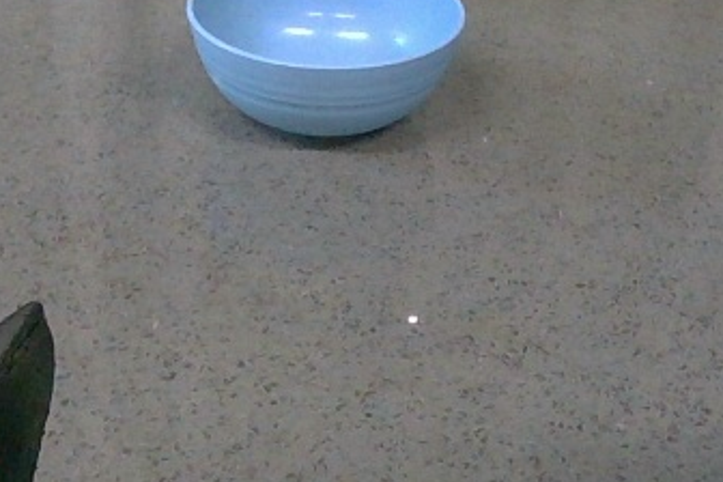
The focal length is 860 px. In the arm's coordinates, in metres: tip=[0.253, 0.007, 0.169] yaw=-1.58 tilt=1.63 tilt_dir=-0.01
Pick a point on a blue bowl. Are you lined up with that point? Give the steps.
Blue bowl: pixel (328, 44)
Where the gripper would land if lowered vertically: below the picture
Offset right in the picture ≈ -0.003 m
Offset up in the picture ≈ 0.393 m
Picture right, in the arm's axes = (cos(yaw), sin(yaw)) = (cos(-1.58), sin(-1.58)) = (-0.009, -1.000)
Picture up, in the arm's axes = (-sin(yaw), cos(yaw)) = (1.000, -0.009)
Move = offset right × picture right + offset up × picture up = -0.003 × (-0.009, -1.000) + 0.393 × (1.000, -0.009) = (0.393, -0.001) m
Goal = tip + move = (0.253, 0.007) + (0.393, -0.001) = (0.646, 0.006) m
Length of the move = √(0.393² + (-0.001)²) = 0.393 m
Lined up (within 0.02 m)? 0.393 ≥ 0.02, so no
